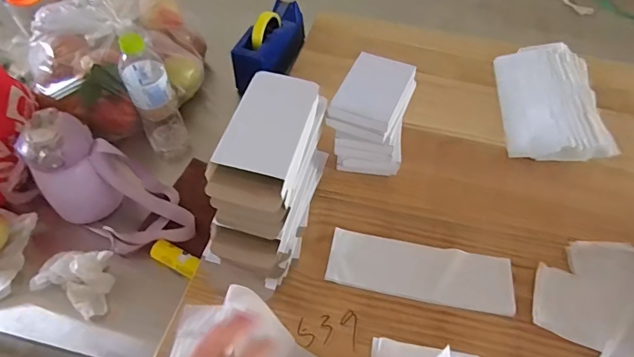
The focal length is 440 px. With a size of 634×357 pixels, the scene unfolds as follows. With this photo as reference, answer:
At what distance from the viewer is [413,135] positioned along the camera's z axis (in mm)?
738

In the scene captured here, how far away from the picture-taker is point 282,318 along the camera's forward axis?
1.826ft

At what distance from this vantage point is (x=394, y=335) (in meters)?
0.558

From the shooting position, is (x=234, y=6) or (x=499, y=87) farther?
(x=234, y=6)

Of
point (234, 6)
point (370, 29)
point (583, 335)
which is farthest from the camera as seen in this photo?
point (234, 6)

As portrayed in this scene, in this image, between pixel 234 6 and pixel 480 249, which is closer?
pixel 480 249

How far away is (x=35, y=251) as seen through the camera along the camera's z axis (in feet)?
2.268

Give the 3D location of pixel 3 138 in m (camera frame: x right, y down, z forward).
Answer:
(-0.467, -0.060, 0.664)

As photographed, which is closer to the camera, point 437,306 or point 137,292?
point 437,306

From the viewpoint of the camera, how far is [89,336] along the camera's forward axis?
2.026ft

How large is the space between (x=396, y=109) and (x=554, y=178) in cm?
31.9

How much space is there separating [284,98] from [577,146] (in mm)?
488

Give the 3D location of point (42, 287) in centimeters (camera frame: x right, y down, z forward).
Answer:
(-38.8, 15.3, 63.6)

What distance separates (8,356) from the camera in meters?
1.125

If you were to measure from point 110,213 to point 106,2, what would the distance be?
1.283 feet

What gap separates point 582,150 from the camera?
0.694 meters

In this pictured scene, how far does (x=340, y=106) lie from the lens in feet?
1.924

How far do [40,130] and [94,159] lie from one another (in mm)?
79

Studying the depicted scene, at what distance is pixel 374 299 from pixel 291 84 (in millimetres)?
300

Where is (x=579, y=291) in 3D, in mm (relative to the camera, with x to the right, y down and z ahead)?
(349, 149, 579)

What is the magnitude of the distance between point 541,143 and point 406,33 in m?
0.383

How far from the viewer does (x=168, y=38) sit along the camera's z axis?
81.2cm

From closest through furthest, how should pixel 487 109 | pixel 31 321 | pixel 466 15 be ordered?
1. pixel 31 321
2. pixel 487 109
3. pixel 466 15
